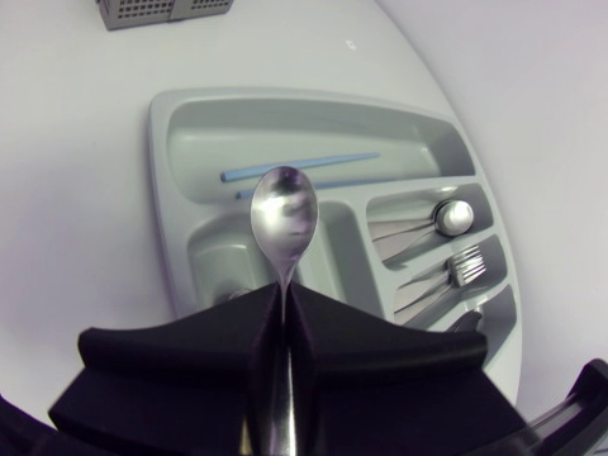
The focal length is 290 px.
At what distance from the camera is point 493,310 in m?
0.303

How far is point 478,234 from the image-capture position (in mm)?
278

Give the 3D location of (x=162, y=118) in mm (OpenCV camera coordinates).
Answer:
(-84, -65, 149)

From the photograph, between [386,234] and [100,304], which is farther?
[386,234]

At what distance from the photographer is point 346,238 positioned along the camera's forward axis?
0.635 ft

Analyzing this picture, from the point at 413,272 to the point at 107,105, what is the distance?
281mm

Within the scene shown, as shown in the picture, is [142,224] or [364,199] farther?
[364,199]

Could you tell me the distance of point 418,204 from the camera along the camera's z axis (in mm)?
300

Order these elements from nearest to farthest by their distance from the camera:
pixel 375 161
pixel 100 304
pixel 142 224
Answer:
pixel 100 304
pixel 142 224
pixel 375 161

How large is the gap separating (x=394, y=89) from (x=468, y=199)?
0.195 m

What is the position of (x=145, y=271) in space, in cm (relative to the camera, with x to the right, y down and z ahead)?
(-9.3, 2.7, 15.0)

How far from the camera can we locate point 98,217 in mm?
142

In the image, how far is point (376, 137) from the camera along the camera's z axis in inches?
11.65

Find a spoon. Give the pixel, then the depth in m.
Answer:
(283, 218), 0.106 m

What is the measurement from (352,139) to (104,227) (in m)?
0.234

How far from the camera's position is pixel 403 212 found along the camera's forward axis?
0.286 metres

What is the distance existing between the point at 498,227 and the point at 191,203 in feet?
1.122

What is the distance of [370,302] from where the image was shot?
0.603 feet

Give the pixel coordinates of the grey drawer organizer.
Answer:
(272,108)
